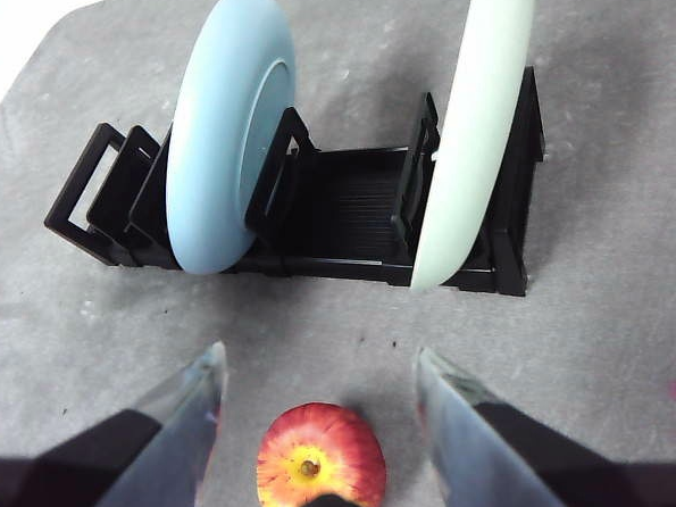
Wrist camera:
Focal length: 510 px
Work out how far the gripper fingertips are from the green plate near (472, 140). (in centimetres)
12.0 cm away.
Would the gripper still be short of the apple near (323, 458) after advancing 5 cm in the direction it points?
yep
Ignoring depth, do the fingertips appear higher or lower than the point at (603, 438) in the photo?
The fingertips are higher in the photo.
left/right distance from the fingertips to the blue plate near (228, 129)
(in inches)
Best guess: 2.0 in left.
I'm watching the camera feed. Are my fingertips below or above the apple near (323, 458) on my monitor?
The fingertips appear above the apple near (323, 458) in the image.
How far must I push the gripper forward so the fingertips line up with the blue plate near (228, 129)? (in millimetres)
181 mm from the fingertips.
